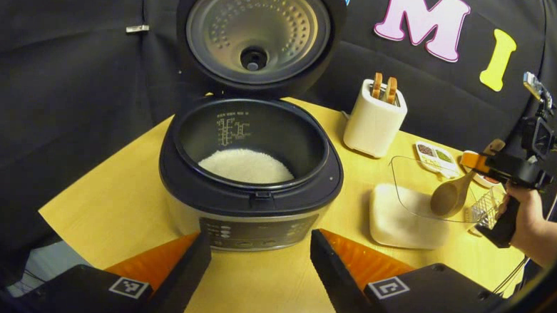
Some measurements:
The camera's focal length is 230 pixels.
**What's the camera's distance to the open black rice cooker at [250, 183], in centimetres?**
23 cm

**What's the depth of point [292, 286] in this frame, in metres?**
0.27 m

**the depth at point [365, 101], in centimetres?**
51 cm

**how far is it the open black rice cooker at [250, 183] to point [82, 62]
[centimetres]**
81 cm

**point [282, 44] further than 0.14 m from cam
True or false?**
true

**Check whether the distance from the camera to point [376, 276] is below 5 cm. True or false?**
false

